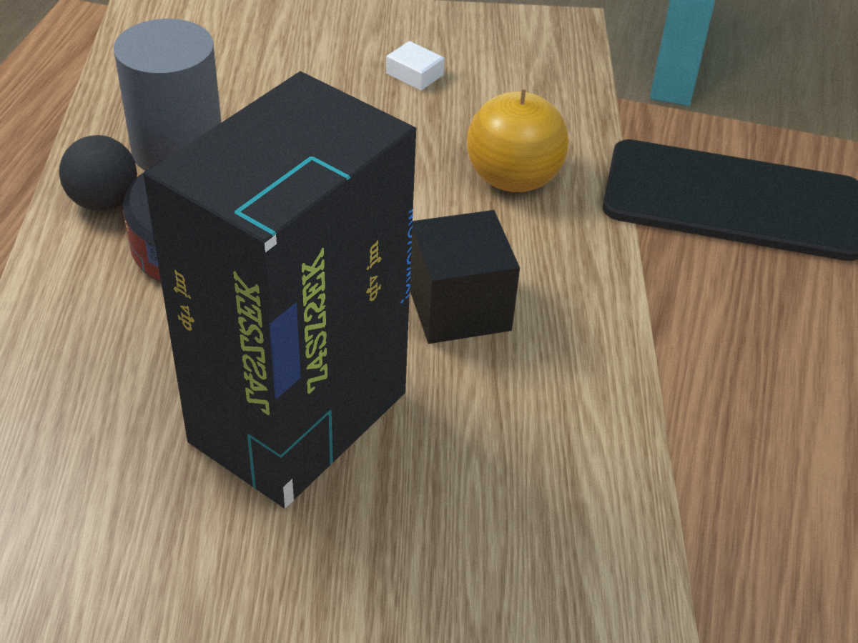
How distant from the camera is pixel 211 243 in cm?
45.8

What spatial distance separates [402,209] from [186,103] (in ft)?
0.747

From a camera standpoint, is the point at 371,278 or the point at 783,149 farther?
the point at 783,149

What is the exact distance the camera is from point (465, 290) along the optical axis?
0.608 meters

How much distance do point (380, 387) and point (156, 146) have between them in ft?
0.747

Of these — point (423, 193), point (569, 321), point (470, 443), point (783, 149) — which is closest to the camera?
point (470, 443)

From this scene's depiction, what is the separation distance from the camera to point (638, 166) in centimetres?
72.9

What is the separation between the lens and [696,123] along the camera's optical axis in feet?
2.550

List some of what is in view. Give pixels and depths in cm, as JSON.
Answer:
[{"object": "ball", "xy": [97, 172], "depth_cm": 66.2}]

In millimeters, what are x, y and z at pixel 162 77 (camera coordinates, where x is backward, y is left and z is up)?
(-667, 148, 135)

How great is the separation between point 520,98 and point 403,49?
13.3cm

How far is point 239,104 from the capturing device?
770 millimetres

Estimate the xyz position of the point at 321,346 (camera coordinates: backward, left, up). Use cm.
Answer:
(-50.7, 4.5, -1.0)

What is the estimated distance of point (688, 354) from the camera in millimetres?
633

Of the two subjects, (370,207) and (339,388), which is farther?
(339,388)

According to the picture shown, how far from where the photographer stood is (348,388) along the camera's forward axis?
548 millimetres

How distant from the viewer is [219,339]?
49.8 cm

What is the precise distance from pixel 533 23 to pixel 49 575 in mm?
519
